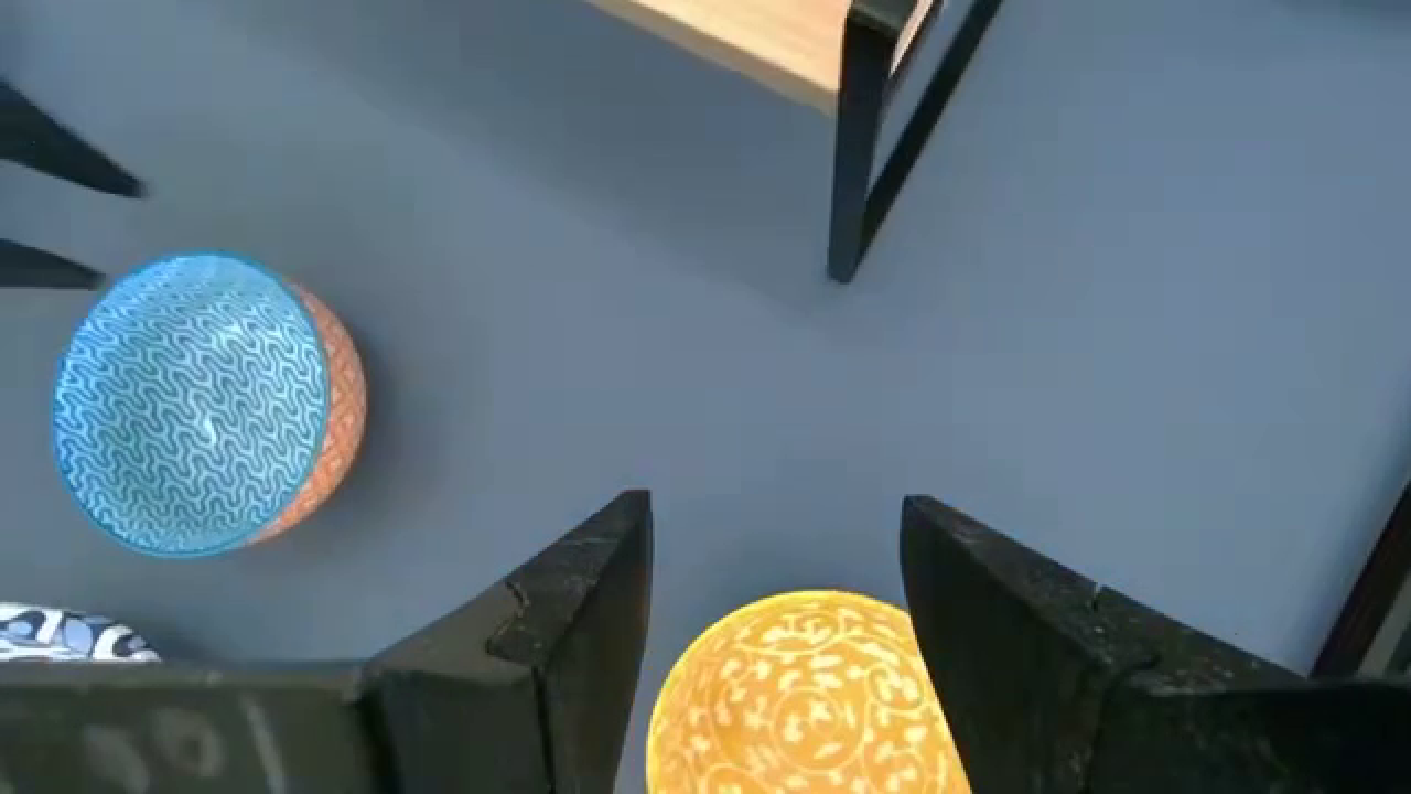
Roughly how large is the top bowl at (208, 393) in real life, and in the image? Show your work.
Real span ≈ 12.0 cm
Opposite edges: (129, 546), (279, 279)
Span in the image = √((279 − 129)² + (546 − 279)²) = 306 px
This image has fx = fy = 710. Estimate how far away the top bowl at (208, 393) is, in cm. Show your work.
Depth = focal length × real span ÷ span in the image = 710 × 12.0 ÷ 306 = 27.8 cm
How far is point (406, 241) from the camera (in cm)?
34.4
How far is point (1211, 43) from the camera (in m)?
0.301
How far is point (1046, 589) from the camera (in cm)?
7.1
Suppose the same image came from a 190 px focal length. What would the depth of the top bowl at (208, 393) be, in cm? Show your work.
Depth = focal length × real span ÷ span in the image = 190 × 12.0 ÷ 306 = 7.5 cm
